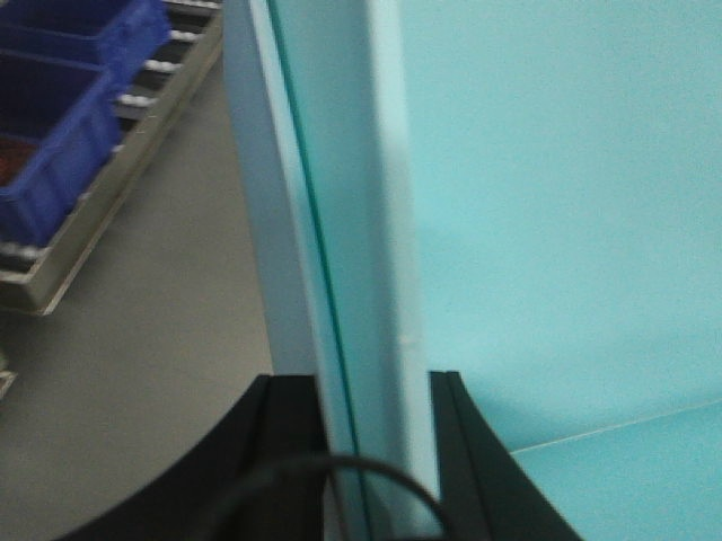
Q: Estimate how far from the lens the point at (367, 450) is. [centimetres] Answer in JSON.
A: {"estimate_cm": 8.2}
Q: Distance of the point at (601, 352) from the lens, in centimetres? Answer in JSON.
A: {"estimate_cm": 21.5}
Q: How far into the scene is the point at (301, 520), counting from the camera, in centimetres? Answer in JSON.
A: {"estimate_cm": 7.4}
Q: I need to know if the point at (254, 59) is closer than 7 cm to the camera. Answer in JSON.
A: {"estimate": false}
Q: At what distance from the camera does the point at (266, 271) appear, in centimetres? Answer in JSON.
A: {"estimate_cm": 15.6}
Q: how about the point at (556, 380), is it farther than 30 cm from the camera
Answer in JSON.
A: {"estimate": false}
